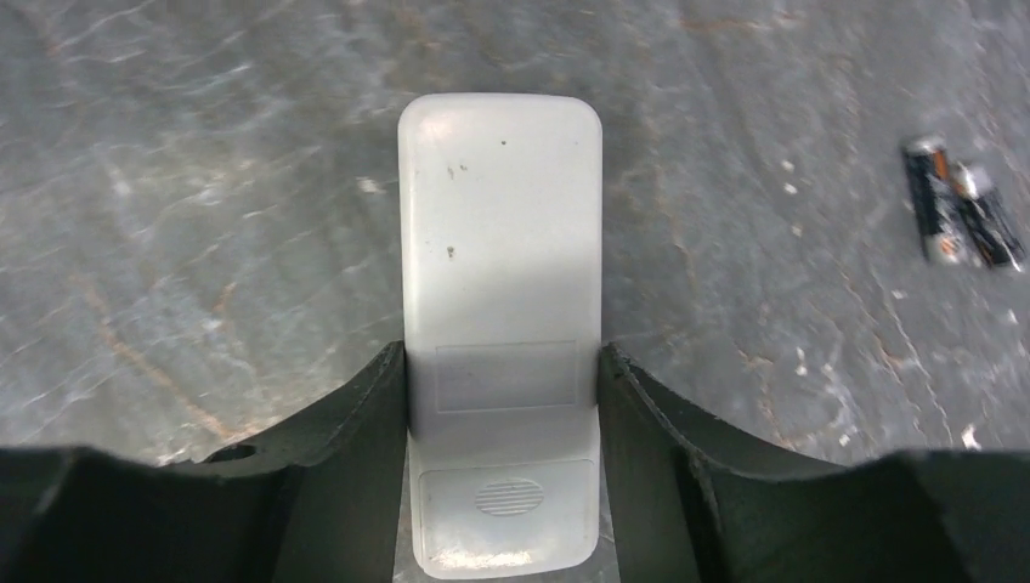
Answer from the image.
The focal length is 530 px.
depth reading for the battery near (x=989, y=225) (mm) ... 176
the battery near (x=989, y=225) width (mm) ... 13
